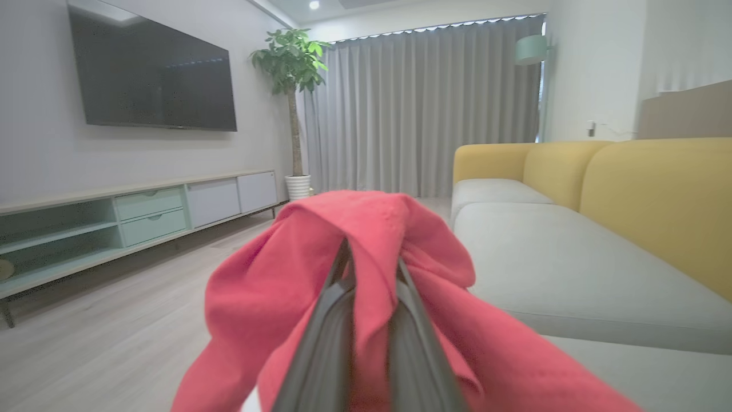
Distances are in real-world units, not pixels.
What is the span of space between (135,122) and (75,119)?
0.31 meters

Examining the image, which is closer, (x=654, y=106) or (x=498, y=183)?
(x=654, y=106)

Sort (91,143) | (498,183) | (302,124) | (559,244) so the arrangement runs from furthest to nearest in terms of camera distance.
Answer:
1. (302,124)
2. (498,183)
3. (91,143)
4. (559,244)

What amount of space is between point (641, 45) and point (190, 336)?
8.484 ft

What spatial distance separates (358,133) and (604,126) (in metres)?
2.82

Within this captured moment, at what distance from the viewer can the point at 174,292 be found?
4.608 ft

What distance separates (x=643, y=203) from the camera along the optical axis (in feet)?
3.03

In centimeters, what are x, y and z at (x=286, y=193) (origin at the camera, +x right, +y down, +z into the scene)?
(-102.6, -32.0, 361.6)

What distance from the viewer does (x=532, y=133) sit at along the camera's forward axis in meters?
3.35

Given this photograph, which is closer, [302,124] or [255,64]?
[255,64]

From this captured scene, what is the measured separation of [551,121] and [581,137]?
86.4 cm

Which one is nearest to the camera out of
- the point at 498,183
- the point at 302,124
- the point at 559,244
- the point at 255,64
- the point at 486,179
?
the point at 559,244

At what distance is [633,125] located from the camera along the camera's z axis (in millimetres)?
1483

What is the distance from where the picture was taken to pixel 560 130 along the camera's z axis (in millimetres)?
2593

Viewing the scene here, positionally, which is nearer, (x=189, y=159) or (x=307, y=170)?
(x=189, y=159)

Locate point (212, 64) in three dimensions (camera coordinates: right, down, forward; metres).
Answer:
(-1.320, -1.325, 2.361)

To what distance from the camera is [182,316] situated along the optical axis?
1.20m

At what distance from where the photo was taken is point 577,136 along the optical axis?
2204 millimetres

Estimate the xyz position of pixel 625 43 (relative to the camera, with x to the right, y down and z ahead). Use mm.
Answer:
(1536, -1031, 1549)

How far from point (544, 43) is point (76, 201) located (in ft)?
12.42

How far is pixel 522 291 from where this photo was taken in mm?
614

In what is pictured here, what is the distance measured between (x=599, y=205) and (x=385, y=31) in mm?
3402

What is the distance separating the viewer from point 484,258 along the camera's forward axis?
80.3 cm
